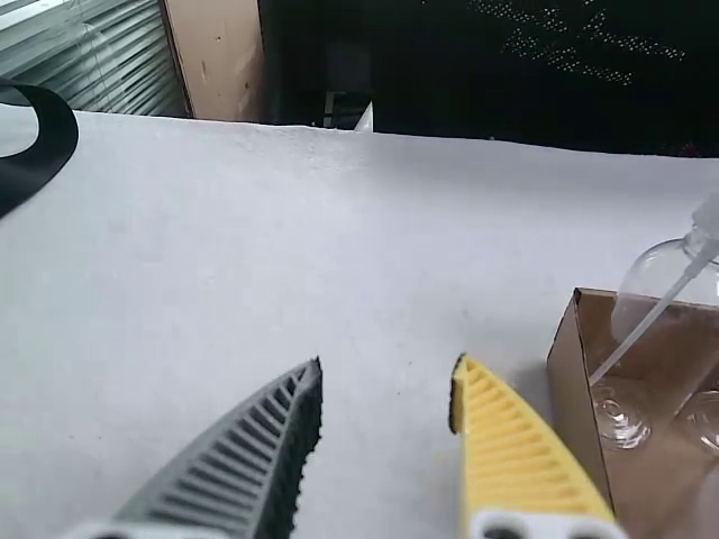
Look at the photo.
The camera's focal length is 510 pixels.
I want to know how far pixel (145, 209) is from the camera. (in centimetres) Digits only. 37.1
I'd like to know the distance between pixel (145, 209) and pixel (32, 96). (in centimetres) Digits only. 18.4
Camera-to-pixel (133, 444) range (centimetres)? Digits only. 23.2
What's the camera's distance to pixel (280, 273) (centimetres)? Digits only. 32.1
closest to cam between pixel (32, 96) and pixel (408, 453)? pixel (408, 453)
